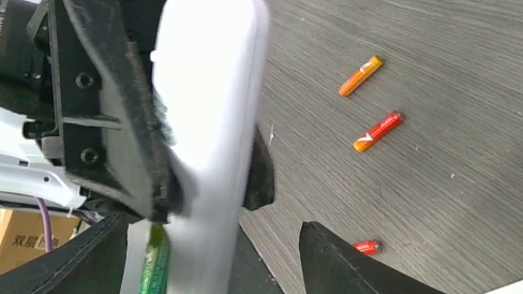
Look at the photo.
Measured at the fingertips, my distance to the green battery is 26 millimetres.
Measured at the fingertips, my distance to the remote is 46 millimetres.
